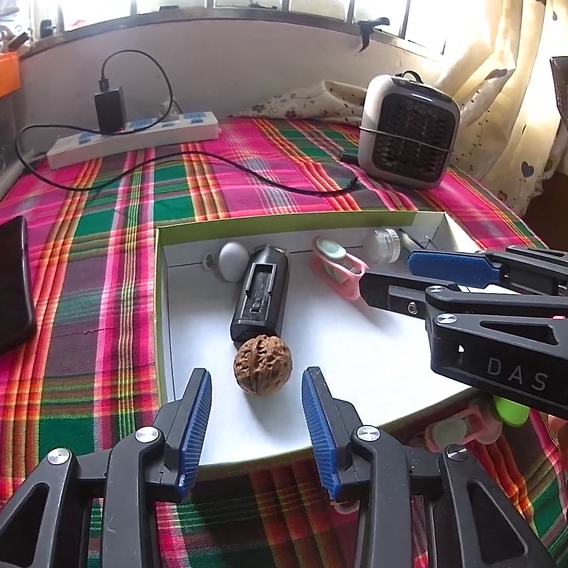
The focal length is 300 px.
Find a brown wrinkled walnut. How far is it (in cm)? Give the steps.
Location: (262, 362)
Endpoints: (235, 376), (290, 354)
Size in pixels = √((290 - 235)² + (376 - 354)²) = 59 px
Real size ≈ 2.8 cm
Distance = focal length × real size / size in pixels = 300 × 2.8 / 59 = 14.2 cm
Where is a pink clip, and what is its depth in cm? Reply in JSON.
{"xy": [342, 271], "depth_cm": 18.6}
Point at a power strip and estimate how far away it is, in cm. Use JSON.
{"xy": [194, 126], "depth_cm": 36.2}
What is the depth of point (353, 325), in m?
0.18
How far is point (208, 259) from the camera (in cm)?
20.2
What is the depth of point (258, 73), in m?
0.45
